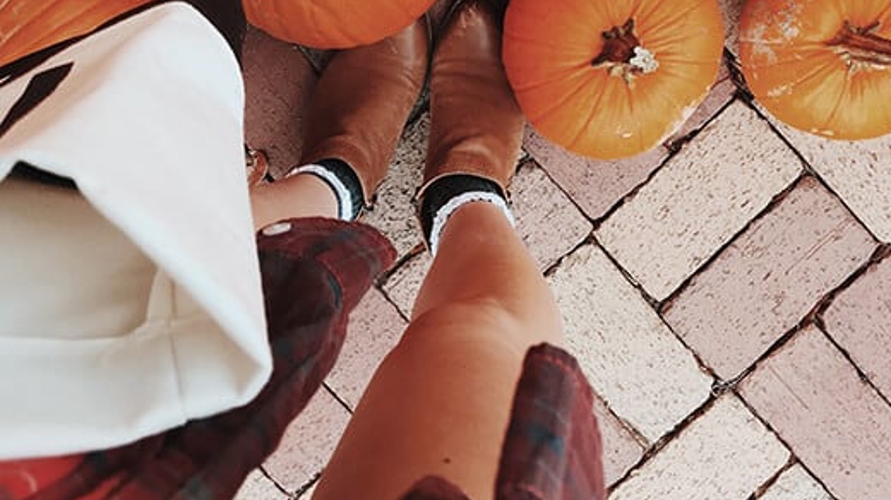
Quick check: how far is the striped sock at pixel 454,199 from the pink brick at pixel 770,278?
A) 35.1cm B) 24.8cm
A) 35.1cm
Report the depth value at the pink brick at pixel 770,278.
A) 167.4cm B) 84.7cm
A) 167.4cm
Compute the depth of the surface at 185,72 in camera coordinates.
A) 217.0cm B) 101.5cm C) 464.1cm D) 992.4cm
B) 101.5cm
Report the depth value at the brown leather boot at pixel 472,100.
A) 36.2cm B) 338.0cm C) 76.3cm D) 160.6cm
D) 160.6cm
